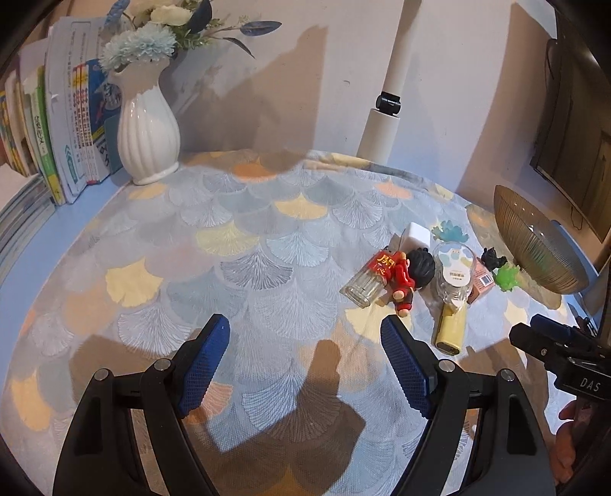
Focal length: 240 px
(1) Tell me if pixel (269,154) is farther away than pixel (228,401). Format: JSON
Solution: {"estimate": true}
(2) How much is the distance from pixel (189,317) to pixel (435,322) (centimeters)? Format: JSON
Solution: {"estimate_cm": 18.4}
(3) distance from camera to pixel (271,419) (centimeters)? Format: JSON
Solution: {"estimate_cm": 10.2}
(4) distance camera pixel (189,317)
(in centimeters) Format: JSON
Solution: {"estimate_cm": 13.5}
(5) For pixel (433,137) and pixel (435,322), whose distance to the camera is larger? Format: JSON
Solution: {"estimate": "pixel (433,137)"}
(6) What's the range from the camera to pixel (456,328) (centimeters)? Format: JSON
Solution: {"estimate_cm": 14.8}
